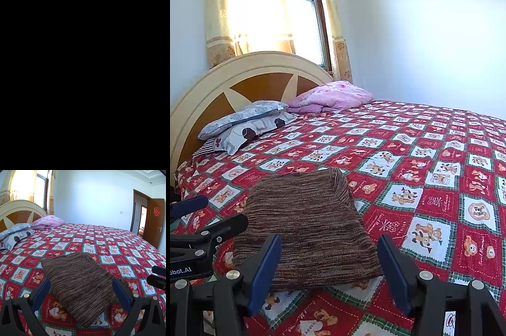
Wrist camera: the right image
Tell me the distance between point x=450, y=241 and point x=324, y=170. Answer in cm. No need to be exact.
27 centimetres
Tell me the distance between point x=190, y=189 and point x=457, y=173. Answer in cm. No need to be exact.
79 centimetres
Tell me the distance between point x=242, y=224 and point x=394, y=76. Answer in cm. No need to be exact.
234 centimetres
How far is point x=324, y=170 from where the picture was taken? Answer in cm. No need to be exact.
39 centimetres
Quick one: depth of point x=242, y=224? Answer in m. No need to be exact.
0.14 metres
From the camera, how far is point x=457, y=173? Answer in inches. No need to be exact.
16 inches
